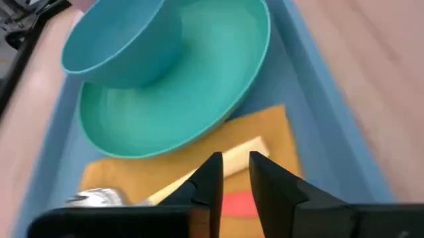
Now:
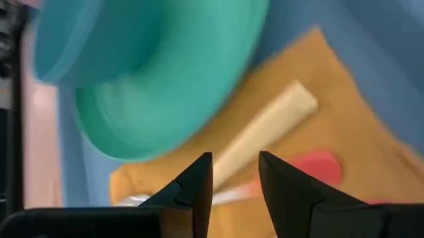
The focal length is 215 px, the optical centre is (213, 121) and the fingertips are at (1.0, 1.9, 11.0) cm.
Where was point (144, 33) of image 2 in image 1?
[161, 62]
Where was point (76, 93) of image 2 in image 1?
[84, 85]
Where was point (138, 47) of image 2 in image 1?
[152, 70]
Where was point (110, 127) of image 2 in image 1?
[103, 125]
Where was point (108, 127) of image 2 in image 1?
[101, 123]
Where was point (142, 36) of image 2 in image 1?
[159, 63]
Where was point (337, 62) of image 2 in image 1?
[288, 129]
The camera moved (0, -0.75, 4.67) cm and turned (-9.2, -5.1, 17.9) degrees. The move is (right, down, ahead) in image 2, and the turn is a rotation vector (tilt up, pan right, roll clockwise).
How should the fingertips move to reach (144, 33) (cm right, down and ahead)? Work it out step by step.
In image 1: (161, 62)
Lens distortion: small
Without the rotation = (161, 62) rotated by (9.2, 5.1, -17.9) degrees = (157, 42)
Parallax in x = 157 - 144 = 13 px
Pixels from centre = 157 - 213 = -56 px
Depth = (focal length * move right - pixels from centre * move ahead) / parallax = (215 * 0 - (-56) * 4.67) / 13 = (0 - (-261.52)) / 13 = 261.52 / 13 = 20.1 cm
Right of the camera = (x - centre x) * depth / focal length = (144 - 213) * 20.1 / 215 = -6.5 cm
Down from the camera = (y - centre y) * depth / focal length = (33 - 121) * 20.1 / 215 = -8.2 cm
Offset = (right, down, depth) - fingertips = (-6.5, -8.2, 20.1) - (1.0, 1.9, 11.0) = (-7.5, -10.1, 9.1) cm
Is that point where the fingertips would close? no
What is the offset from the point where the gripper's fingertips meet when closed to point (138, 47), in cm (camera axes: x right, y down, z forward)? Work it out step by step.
In image 1: (152, 70)
Lens distortion: small, but there's too little parallax to triangulate reliably
Depth by eye ~ 20.5 cm
Right of the camera ~ -7.3 cm
Down from the camera ~ -7.1 cm
Offset = (right, down, depth) - fingertips = (-7.3, -7.1, 20.5) - (1.0, 1.9, 11.0) = (-8.3, -9.0, 9.5) cm
Is that point where the fingertips would close? no
